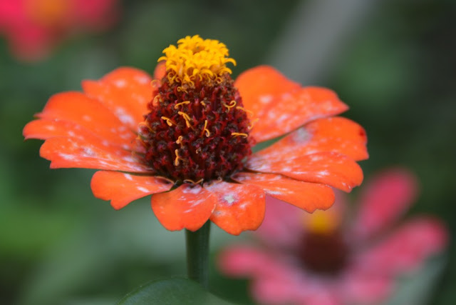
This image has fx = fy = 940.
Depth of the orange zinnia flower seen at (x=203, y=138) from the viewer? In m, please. 0.166
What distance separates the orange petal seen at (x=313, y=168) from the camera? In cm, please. 15.7
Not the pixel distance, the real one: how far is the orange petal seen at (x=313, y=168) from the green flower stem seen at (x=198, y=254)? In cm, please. 2.4
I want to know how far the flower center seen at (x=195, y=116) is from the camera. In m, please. 0.166
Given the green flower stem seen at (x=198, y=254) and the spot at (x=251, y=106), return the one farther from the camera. spot at (x=251, y=106)
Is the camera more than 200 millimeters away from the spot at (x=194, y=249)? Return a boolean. False
